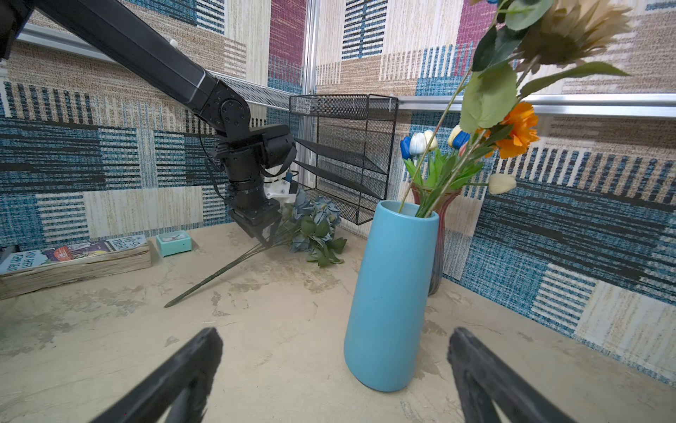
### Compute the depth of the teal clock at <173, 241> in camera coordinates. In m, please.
Its depth is about 0.537 m.

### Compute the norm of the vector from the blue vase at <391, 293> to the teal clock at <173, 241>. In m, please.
Around 0.505 m.

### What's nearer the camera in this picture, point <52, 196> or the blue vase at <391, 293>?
That would be the blue vase at <391, 293>.

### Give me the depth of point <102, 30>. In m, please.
About 0.270 m.

